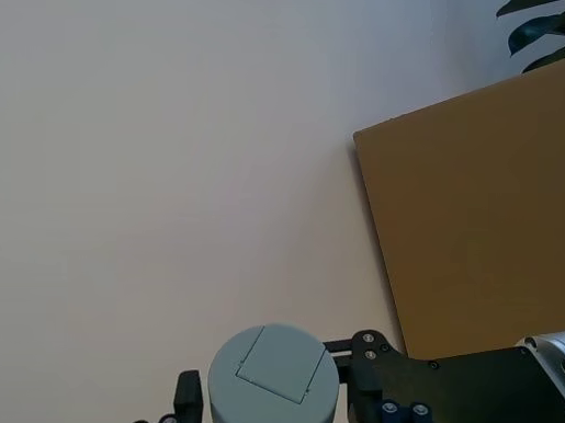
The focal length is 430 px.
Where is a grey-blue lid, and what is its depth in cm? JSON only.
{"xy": [272, 376], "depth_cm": 17.3}
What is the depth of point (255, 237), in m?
0.670
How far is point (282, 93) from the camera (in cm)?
72.5
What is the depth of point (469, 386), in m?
0.213
